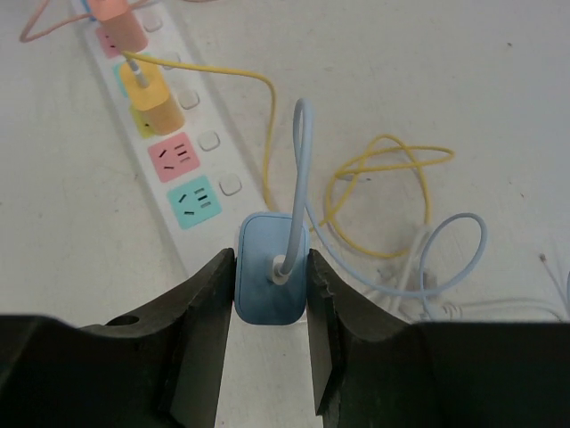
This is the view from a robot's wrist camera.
| the spot at <492, 103> depth estimate | 325 millimeters |
| nearest to cam (the spot at <152, 410>|the spot at <96, 96>) | the spot at <152, 410> |
| the spot at <338, 97> camera depth | 325 millimeters |
| depth of the spot at <180, 73> | 296 millimeters |
| viewer distance to the spot at <177, 129> | 284 millimeters |
| the spot at <96, 96>–the spot at <152, 410> distance | 337 millimeters |
| the spot at <322, 111> distance from viewpoint | 322 millimeters |
